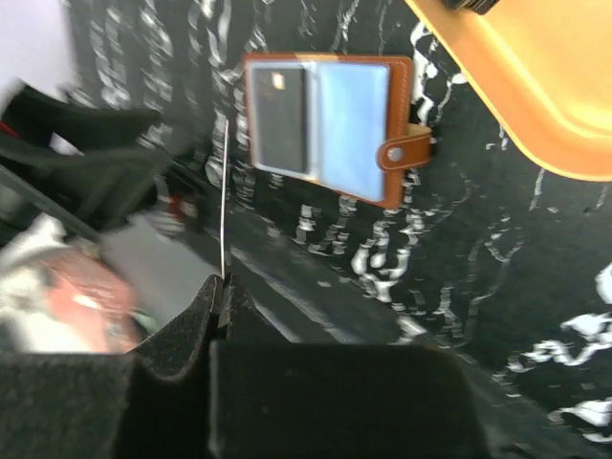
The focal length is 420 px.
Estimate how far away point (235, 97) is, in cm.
40.1
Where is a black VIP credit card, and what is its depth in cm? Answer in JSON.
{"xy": [279, 88], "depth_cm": 33.5}
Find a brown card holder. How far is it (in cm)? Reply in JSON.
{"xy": [404, 153], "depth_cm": 25.7}
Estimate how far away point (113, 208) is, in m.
0.309
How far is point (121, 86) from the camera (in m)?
0.572
